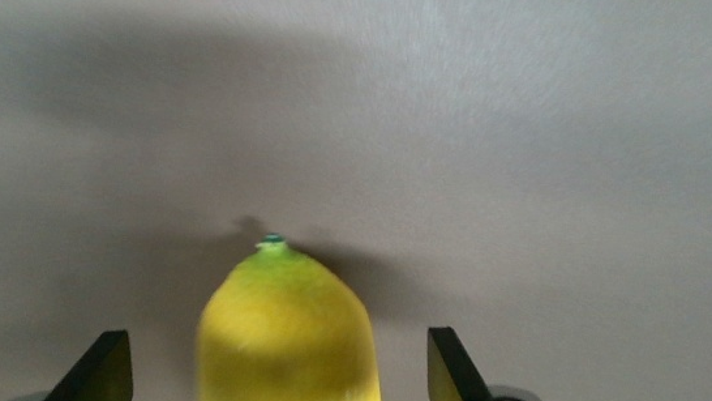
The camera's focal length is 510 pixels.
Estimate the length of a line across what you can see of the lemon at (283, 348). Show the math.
Physical size ~ 5.4 cm
Endpoints: (197, 348), (373, 348)
Size in the image = 373 - 197 = 176 px
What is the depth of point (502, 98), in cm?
17.9
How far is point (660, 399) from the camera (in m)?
0.205
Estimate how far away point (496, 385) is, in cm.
19.6
